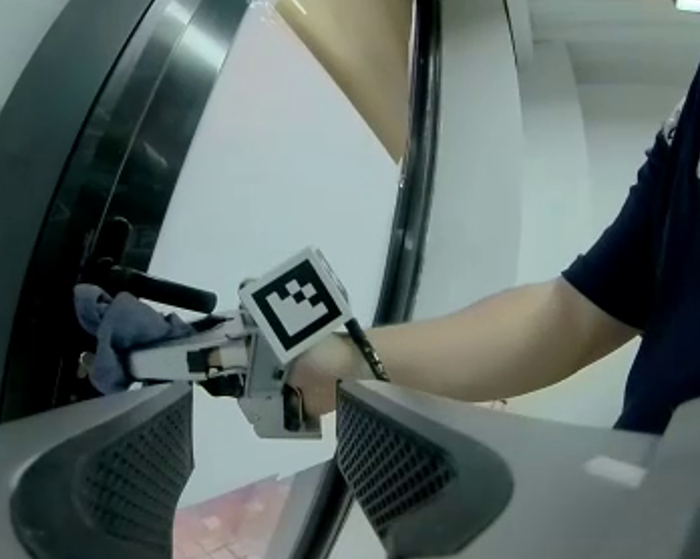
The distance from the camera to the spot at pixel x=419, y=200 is 97.4 centimeters.
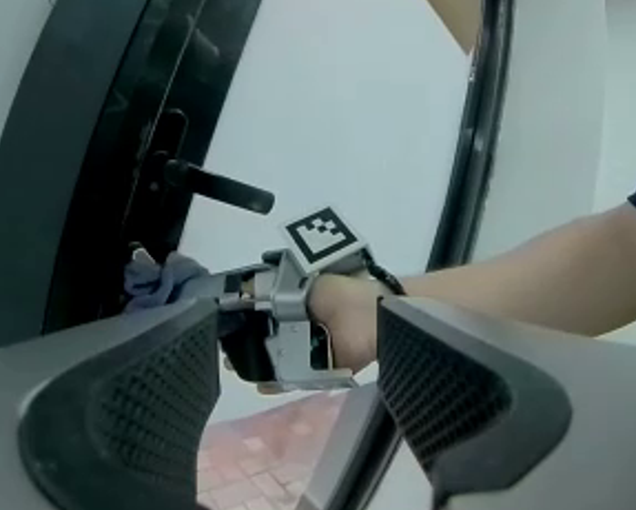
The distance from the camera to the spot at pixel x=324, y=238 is 32.6 centimeters.
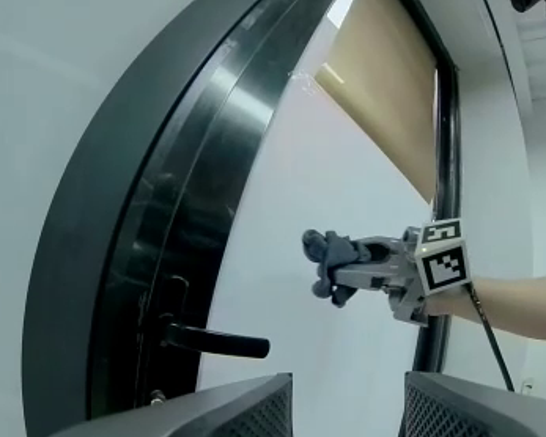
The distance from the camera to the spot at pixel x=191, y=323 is 27.5 centimeters.
